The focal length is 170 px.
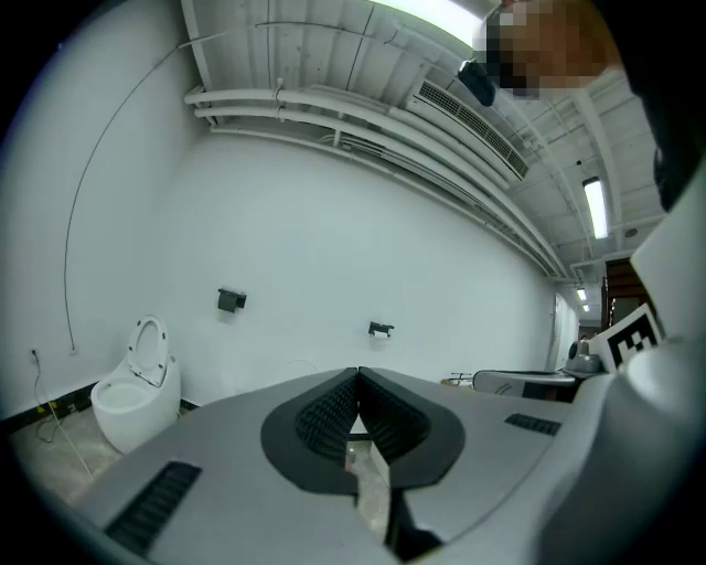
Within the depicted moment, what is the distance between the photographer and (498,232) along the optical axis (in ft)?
5.371

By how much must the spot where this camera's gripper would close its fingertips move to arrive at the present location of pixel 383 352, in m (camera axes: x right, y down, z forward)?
(0.226, 0.486, 1.150)

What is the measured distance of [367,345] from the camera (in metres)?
1.236

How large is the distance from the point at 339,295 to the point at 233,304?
735mm

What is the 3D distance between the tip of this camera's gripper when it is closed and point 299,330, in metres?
1.125

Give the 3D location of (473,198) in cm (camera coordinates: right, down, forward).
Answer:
(128.8, -93.4, 144.5)

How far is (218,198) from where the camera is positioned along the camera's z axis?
104.7 centimetres

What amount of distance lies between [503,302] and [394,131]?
7.322 feet

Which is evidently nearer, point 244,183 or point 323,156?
point 244,183

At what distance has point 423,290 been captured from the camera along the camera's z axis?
4.577 feet

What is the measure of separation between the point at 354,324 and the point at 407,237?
87.8cm

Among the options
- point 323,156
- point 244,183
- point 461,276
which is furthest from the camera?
point 461,276

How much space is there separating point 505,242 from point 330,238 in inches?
94.75

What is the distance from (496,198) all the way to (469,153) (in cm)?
53.7

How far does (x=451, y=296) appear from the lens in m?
1.472

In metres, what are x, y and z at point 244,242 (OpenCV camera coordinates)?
(-0.808, -0.315, 1.082)

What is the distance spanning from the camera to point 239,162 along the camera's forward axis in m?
1.106

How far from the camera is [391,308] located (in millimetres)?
1308

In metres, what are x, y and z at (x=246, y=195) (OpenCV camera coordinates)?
(-0.859, -0.713, 1.107)

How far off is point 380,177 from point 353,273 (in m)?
0.978

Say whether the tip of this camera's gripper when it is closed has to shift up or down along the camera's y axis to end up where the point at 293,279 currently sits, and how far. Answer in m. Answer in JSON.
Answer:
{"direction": "up", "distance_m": 0.089}

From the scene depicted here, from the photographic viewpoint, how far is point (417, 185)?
1400 millimetres

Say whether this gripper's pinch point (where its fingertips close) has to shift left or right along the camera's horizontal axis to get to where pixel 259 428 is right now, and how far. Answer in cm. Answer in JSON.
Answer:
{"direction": "left", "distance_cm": 4.2}

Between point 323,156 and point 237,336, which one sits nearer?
point 237,336

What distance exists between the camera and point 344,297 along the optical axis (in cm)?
122.8

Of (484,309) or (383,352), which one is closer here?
(383,352)

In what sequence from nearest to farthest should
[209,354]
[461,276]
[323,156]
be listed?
[209,354] < [323,156] < [461,276]
